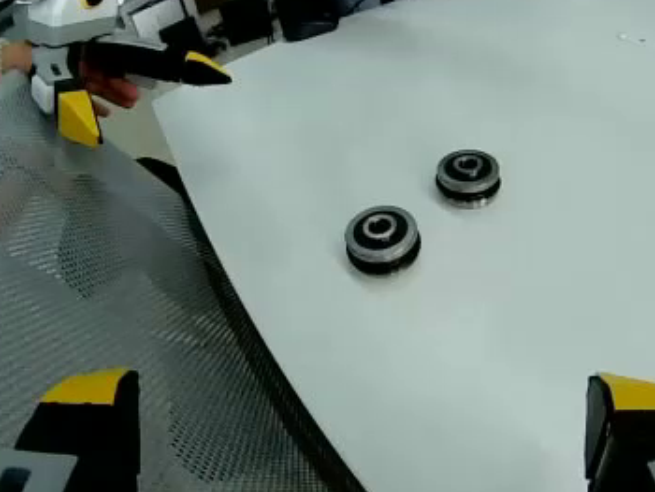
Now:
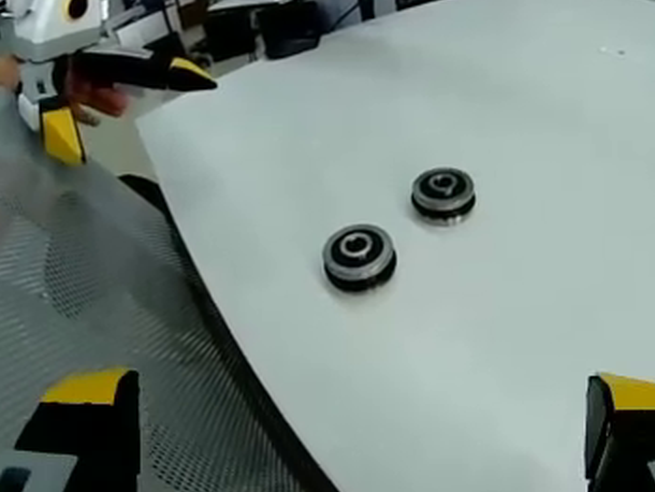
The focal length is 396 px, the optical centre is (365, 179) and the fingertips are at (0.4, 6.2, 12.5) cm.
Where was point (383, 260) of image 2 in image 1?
[408, 243]
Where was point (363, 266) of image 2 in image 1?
[387, 248]
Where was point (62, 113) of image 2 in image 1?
[79, 94]
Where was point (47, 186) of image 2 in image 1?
[62, 168]
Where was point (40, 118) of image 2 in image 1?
[55, 100]
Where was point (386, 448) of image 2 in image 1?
[405, 435]
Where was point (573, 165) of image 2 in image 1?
[596, 151]
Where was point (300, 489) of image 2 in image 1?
[315, 475]
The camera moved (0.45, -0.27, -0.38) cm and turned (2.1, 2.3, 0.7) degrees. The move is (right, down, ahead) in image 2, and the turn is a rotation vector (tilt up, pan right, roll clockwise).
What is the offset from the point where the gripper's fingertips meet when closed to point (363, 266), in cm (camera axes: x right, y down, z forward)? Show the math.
Same point in image 1: (387, 248)
Lens distortion: small
With the camera's turn undone = (387, 248) rotated by (-2.1, -2.3, -0.7) degrees = (372, 263)
Shift in x = 372 - 363 = 9 px, too small to triangulate
Estimated depth ≈ 21.8 cm
Right of the camera = (x - centre x) * depth / focal length = (363 - 365) * 21.8 / 396 = -0.1 cm
Down from the camera = (y - centre y) * depth / focal length = (266 - 179) * 21.8 / 396 = 4.8 cm
Offset = (right, down, depth) - fingertips = (-0.1, 4.8, 21.8) - (0.4, 6.2, 12.5) = (-0.5, -1.4, 9.3) cm
Between the fingers? no
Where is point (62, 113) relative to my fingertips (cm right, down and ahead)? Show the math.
Same point in image 1: (79, 94)
Lens distortion: too large to triangulate
Estimated depth ≈ 20.9 cm
Right of the camera ≈ -20.6 cm
Down from the camera ≈ -4.5 cm
Offset = (right, down, depth) - fingertips = (-20.6, -4.5, 20.9) - (0.4, 6.2, 12.5) = (-21.0, -10.7, 8.4) cm
Between the fingers? no
